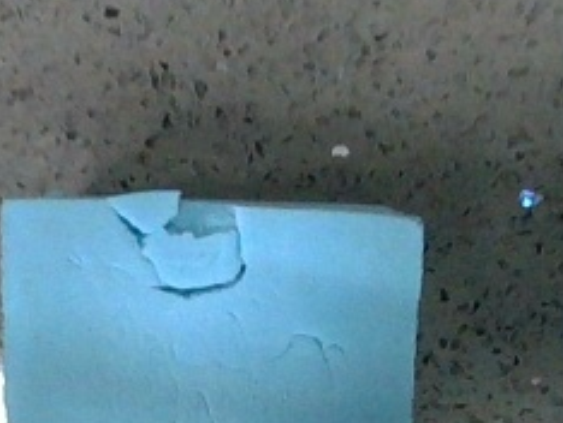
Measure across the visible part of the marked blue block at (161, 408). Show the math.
Actual size ≈ 5.5 cm
Opposite edges: (7, 402), (409, 418)
Size in the image = √((409 - 7)² + (418 - 402)²) = 402 px
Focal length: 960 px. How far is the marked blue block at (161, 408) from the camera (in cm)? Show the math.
Depth = focal length · actual size / size in the image = 960 · 5.5 / 402 = 13.1 cm
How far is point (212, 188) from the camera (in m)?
0.19
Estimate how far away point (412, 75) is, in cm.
18.9
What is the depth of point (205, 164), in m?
0.19
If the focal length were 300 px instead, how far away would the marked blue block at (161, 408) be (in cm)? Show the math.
Depth = focal length · actual size / size in the image = 300 · 5.5 / 402 = 4.1 cm
